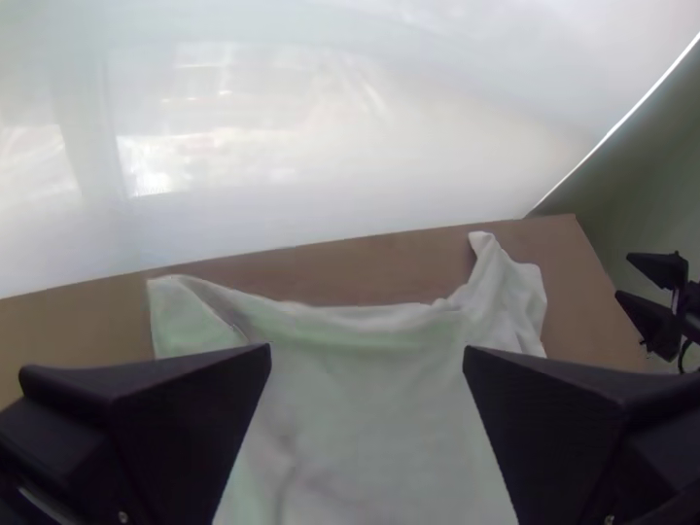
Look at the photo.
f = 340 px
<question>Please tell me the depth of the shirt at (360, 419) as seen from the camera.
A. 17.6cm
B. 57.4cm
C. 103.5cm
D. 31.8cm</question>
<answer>D. 31.8cm</answer>
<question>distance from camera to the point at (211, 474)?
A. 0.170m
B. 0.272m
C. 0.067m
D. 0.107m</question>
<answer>C. 0.067m</answer>
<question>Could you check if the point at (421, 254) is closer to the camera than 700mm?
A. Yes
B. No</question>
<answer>A. Yes</answer>
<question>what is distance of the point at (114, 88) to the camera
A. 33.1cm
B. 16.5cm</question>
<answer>A. 33.1cm</answer>
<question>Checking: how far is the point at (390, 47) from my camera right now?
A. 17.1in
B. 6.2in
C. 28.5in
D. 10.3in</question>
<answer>A. 17.1in</answer>
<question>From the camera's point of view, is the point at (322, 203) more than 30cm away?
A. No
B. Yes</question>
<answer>B. Yes</answer>
